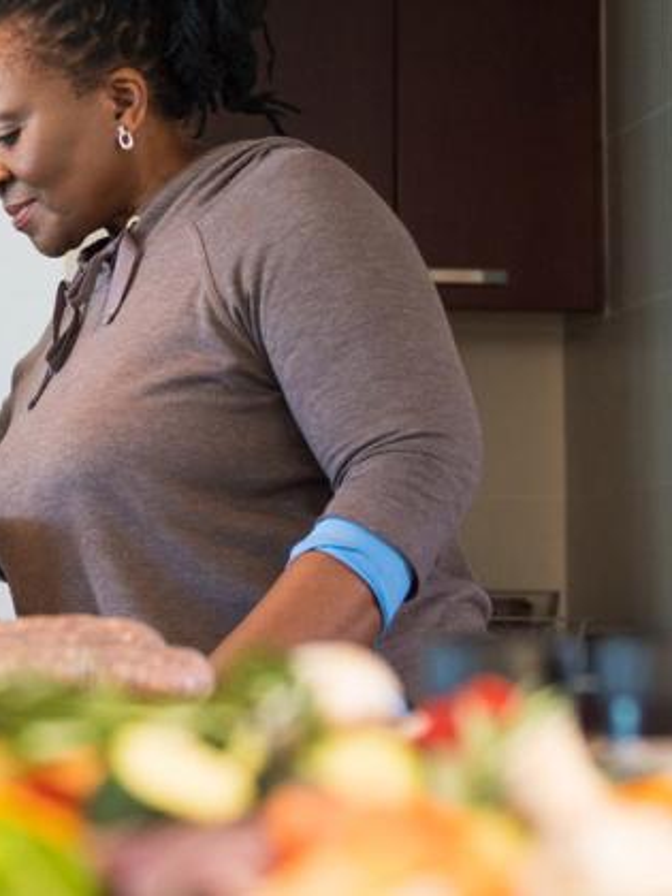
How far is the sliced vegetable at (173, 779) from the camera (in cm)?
47.0
